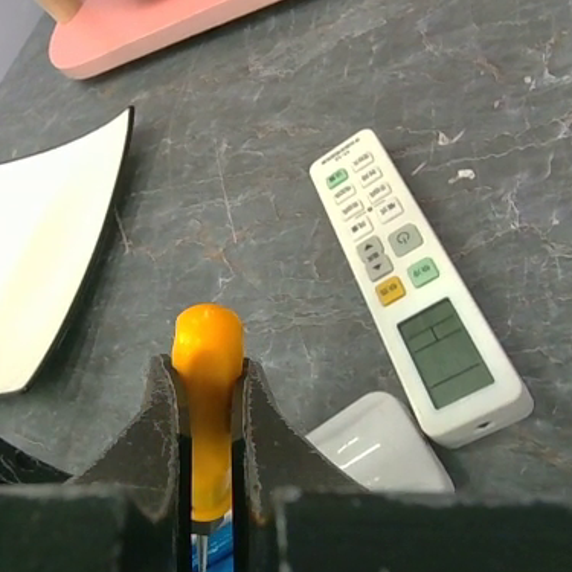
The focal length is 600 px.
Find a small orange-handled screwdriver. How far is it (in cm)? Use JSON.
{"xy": [206, 351], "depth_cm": 12.4}
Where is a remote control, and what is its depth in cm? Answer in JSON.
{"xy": [461, 382], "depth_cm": 20.0}
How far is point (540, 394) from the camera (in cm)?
20.1
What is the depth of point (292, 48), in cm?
37.8
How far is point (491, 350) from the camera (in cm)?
19.8
